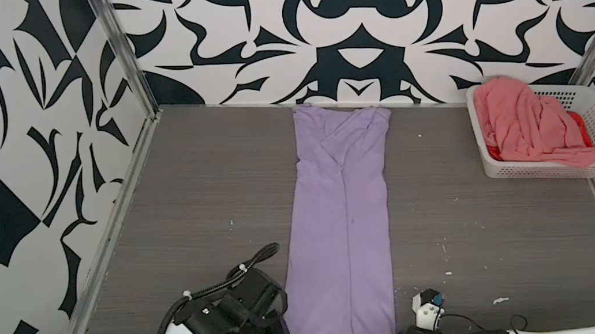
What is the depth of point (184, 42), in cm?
111.5
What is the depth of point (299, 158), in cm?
109.8
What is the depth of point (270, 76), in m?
1.210
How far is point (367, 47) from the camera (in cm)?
112.5
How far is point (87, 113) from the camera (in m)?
0.982
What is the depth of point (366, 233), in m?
0.972
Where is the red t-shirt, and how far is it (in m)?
(586, 137), 1.091 m
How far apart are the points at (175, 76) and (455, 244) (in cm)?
85.8
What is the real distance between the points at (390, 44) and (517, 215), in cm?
52.9
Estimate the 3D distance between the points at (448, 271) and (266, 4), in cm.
73.4
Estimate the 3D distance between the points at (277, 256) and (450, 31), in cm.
71.5
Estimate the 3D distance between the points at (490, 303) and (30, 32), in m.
1.021
